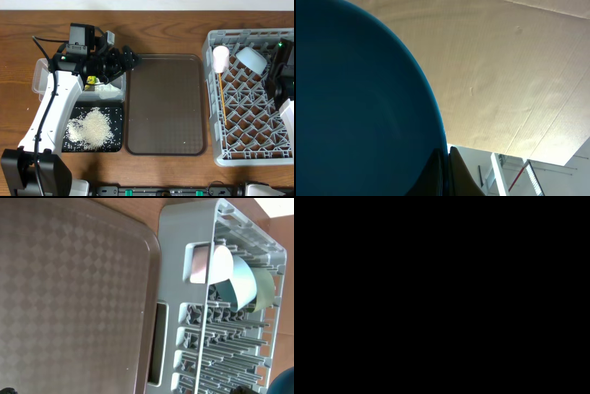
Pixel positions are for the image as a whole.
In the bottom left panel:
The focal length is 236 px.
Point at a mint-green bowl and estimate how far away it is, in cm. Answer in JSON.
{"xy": [265, 293], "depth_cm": 54.7}
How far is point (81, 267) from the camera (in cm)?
31.3
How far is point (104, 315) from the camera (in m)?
0.352
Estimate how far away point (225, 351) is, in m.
0.577
